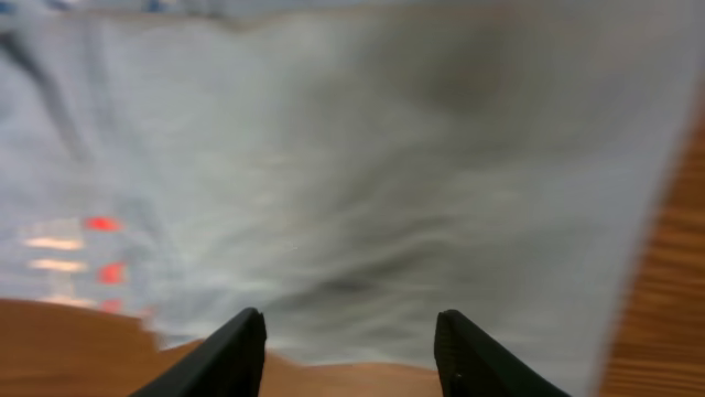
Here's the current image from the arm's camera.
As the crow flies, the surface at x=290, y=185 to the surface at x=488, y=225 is 0.094 m.
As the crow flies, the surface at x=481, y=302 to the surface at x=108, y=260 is 0.210 m.
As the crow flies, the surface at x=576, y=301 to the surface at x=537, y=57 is 0.113 m.
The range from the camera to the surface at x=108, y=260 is 0.209 m.
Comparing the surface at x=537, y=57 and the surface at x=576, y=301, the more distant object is the surface at x=576, y=301.
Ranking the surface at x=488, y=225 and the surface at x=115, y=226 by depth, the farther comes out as the surface at x=115, y=226.
